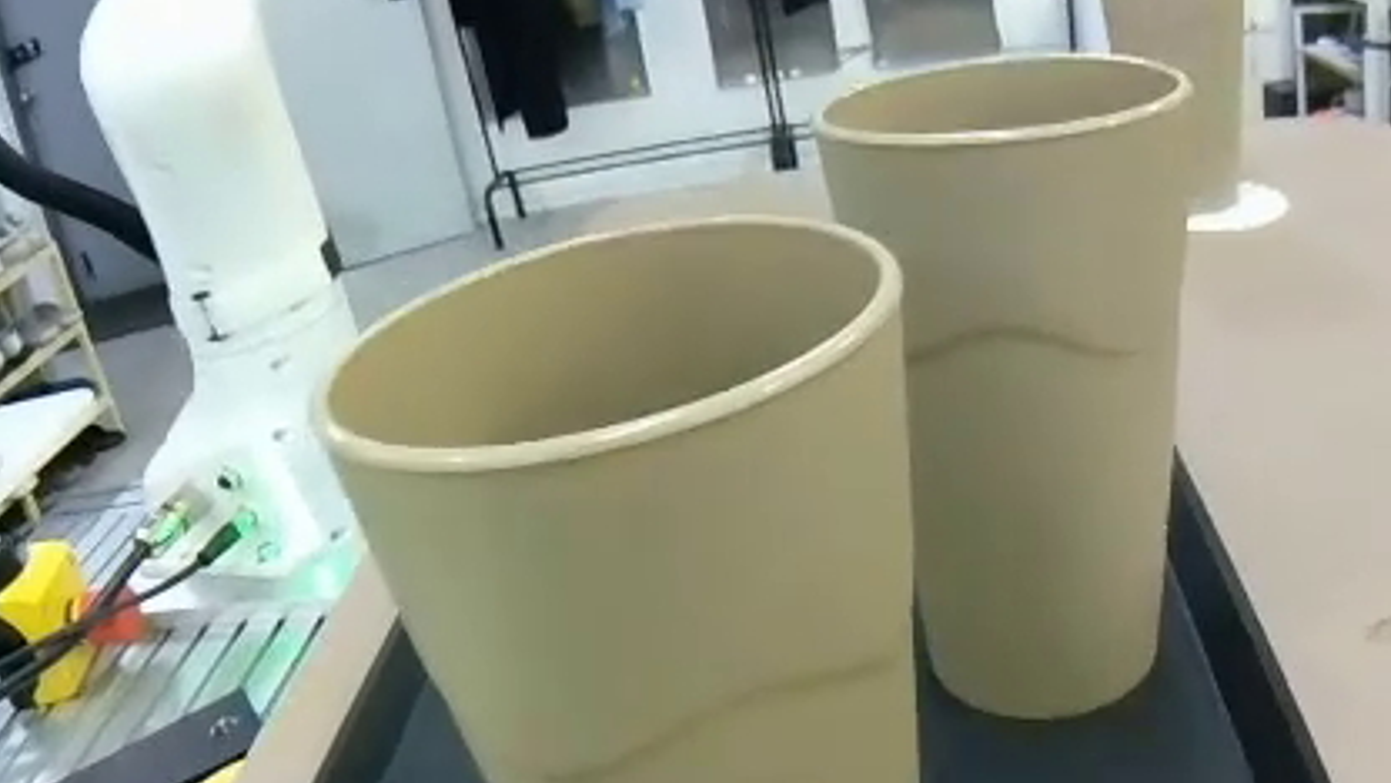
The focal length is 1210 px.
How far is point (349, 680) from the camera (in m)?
0.379
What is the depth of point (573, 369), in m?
0.209
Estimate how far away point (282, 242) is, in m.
0.669
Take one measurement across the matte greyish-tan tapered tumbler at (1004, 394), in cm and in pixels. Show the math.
Actual size: about 17.0 cm
Edges: (1004, 61), (1004, 714)
Size in pixels = 714 - 61 = 653 px
